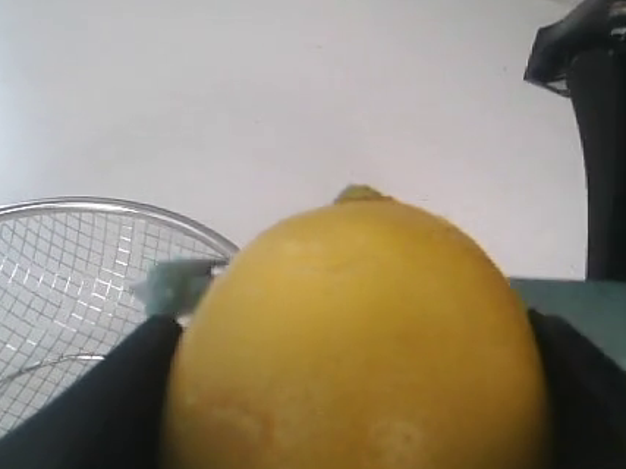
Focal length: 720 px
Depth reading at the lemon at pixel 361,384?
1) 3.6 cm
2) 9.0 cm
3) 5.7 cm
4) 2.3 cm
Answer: 2
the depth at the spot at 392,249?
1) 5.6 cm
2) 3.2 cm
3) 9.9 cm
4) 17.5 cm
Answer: 3
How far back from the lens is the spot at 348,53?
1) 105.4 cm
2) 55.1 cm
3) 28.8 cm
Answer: 2
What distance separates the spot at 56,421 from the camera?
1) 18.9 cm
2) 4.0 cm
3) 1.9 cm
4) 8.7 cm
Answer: 4
